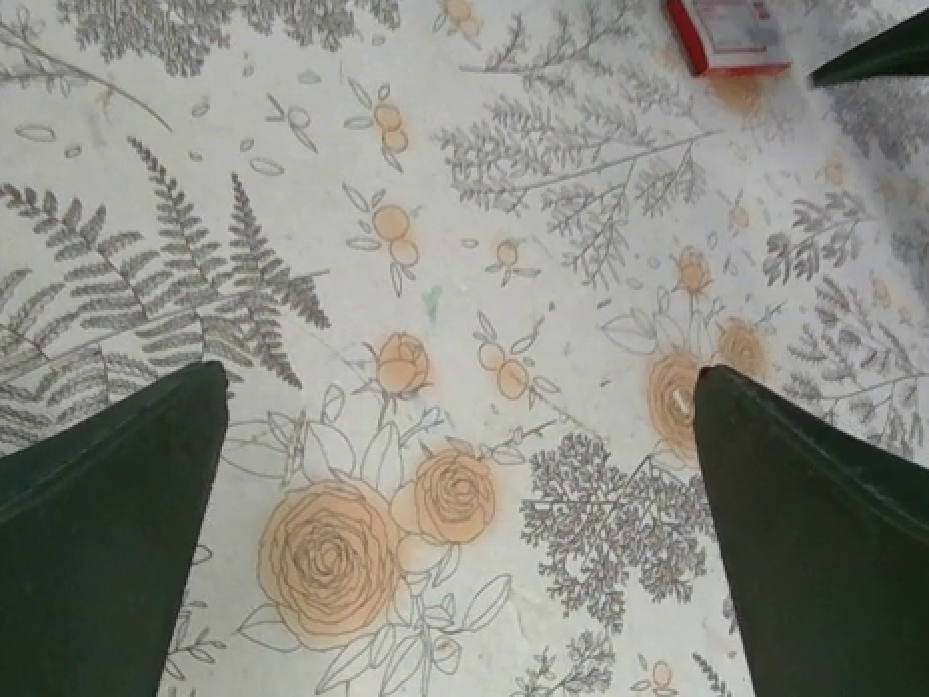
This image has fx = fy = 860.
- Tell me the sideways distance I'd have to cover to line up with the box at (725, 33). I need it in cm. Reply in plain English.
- I'd say 11.4 cm to the right.
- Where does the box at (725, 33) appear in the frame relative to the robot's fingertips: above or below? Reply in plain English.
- In the frame, the box at (725, 33) is above the robot's fingertips.
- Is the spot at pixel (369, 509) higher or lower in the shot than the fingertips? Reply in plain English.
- In the shot, the spot at pixel (369, 509) appears lower than the fingertips.
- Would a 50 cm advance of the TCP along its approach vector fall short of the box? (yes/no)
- No.
